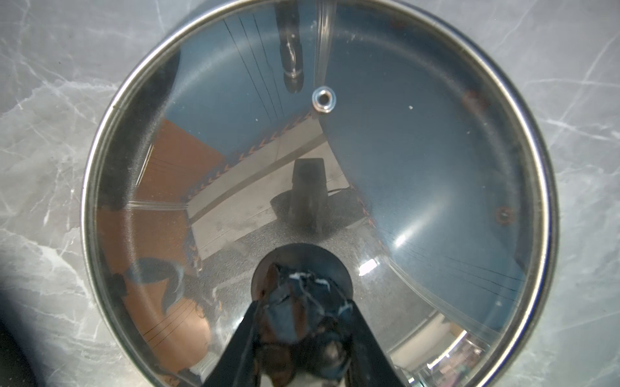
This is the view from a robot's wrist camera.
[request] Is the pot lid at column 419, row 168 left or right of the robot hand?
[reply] right
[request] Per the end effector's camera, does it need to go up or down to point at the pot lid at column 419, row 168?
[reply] up
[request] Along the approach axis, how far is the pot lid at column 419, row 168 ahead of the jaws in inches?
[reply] ~2.0 in
